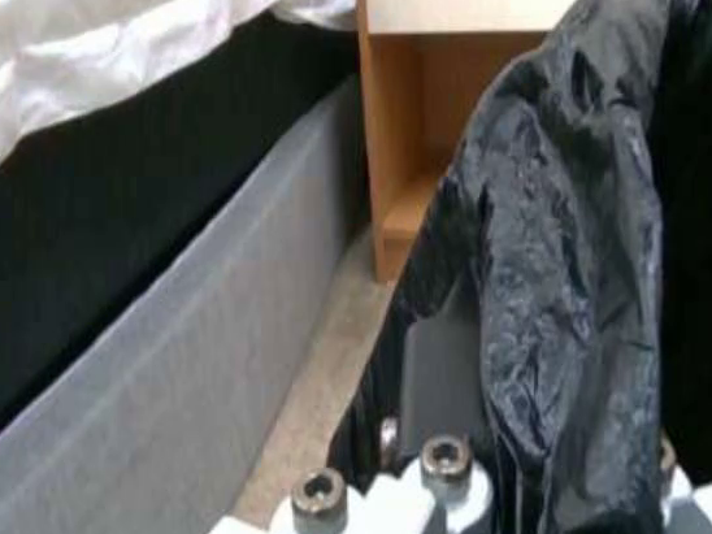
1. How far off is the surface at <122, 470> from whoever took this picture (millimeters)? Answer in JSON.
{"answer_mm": 502}
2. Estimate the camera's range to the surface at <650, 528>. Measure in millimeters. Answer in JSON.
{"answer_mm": 81}
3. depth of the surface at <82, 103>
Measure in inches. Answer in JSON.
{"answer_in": 17.3}
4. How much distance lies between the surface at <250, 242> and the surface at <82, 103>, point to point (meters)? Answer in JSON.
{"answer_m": 0.268}
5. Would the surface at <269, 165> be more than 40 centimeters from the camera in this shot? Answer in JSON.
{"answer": true}
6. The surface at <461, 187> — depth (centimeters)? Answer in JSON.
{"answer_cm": 12.7}
